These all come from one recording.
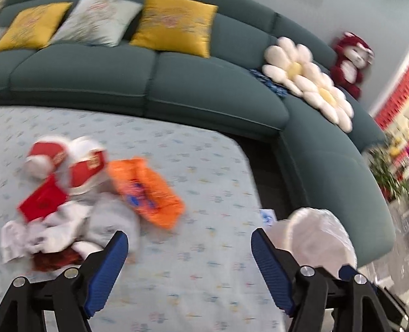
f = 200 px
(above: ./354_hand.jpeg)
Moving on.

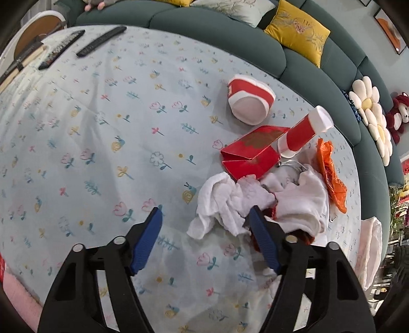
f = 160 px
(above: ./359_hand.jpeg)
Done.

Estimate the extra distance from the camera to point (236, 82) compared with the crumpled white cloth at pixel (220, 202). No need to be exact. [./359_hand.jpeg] 0.07 m.
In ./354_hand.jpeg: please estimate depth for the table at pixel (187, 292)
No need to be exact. 0.25 m.
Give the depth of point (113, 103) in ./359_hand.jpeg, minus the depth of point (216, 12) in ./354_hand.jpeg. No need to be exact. -0.88 m.
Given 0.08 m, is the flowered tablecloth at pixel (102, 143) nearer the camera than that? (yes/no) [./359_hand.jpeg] No.
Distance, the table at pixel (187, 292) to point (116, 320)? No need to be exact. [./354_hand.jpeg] 0.11 m.
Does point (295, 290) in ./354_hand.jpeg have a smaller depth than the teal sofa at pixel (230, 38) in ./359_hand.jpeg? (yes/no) Yes.
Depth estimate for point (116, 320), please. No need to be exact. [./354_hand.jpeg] 0.19 m.
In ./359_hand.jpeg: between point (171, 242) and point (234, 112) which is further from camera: Point (234, 112).
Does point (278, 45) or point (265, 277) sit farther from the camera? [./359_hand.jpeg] Point (278, 45).
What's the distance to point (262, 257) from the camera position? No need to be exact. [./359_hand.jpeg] 0.16 m.
